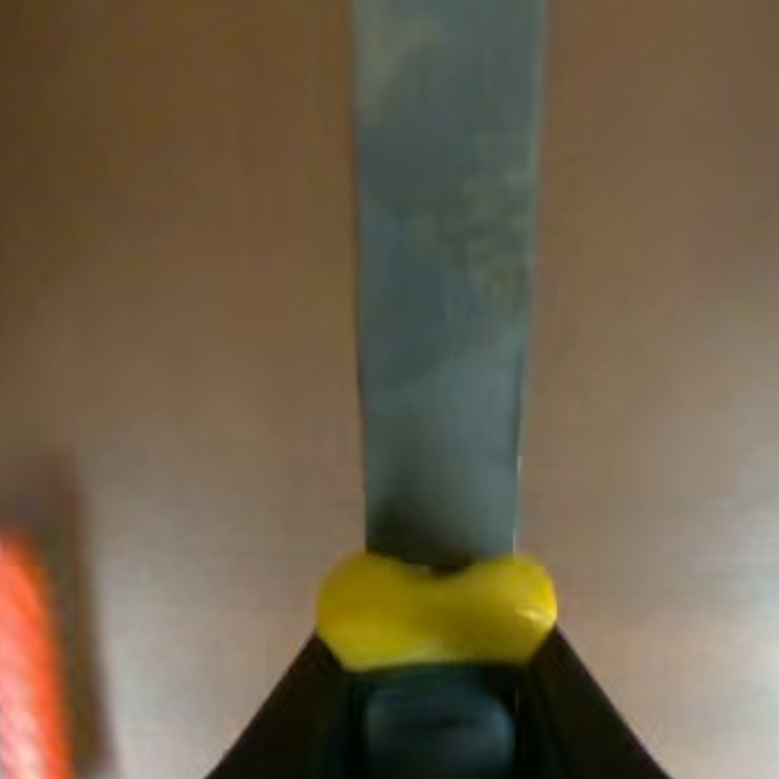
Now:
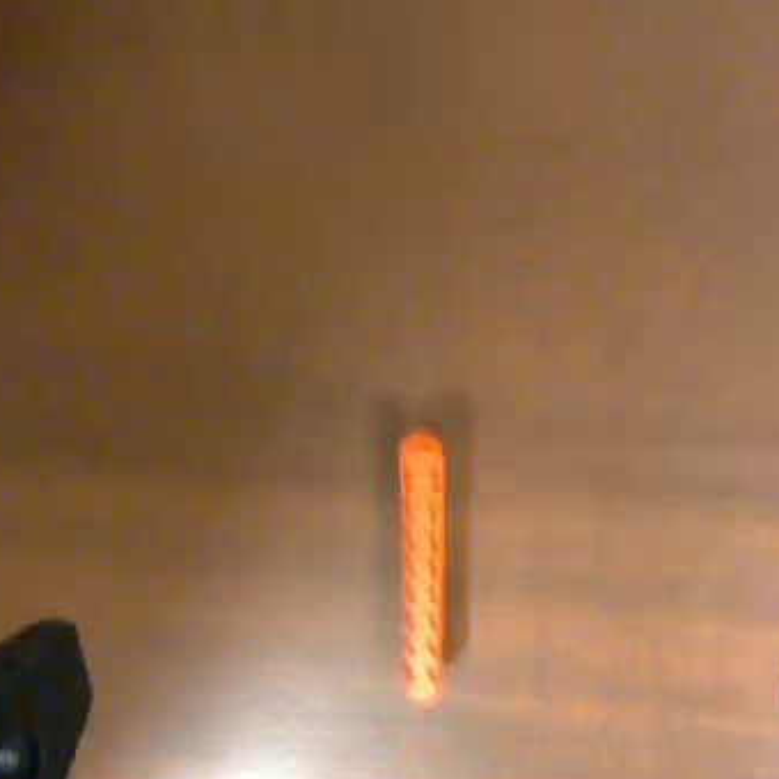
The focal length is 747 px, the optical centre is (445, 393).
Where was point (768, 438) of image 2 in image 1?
hidden
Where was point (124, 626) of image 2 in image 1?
out of view
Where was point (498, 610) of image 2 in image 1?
[161, 742]
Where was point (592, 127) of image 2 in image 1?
[218, 116]
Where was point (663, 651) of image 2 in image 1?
hidden
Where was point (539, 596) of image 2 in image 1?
[209, 724]
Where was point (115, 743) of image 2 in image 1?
out of view
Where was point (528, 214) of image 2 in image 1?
[139, 242]
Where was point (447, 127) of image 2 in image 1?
[6, 109]
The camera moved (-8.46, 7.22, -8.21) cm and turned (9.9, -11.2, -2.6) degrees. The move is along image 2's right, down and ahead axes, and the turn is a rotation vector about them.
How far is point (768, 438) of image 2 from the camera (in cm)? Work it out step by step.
Match in image 1: hidden, so can't triangulate
Estimated depth ≈ 32.1 cm
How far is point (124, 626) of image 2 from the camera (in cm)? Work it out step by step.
Match in image 1: out of view, so can't triangulate
Estimated depth ≈ 39.0 cm
